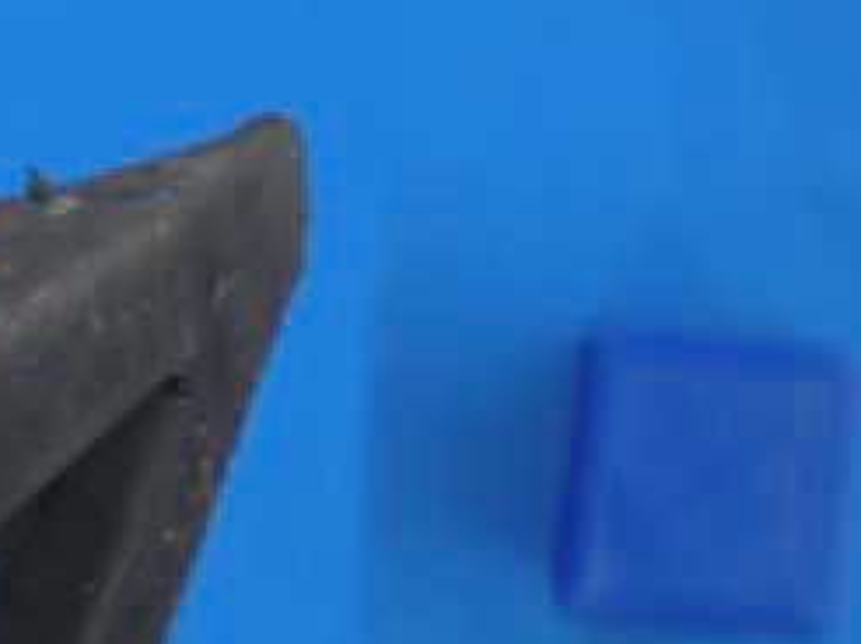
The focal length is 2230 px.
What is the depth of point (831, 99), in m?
0.348
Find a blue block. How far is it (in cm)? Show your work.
Pixel: (705, 477)
Edge pixels: (680, 635), (709, 329)
Apparent size = √((709 - 680)² + (635 - 329)²) = 307 px
Actual size ≈ 4.3 cm
Depth = focal length × actual size / apparent size = 2230 × 4.3 / 307 = 31.2 cm
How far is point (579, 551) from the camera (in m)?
0.314
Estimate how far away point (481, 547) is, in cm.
34.0
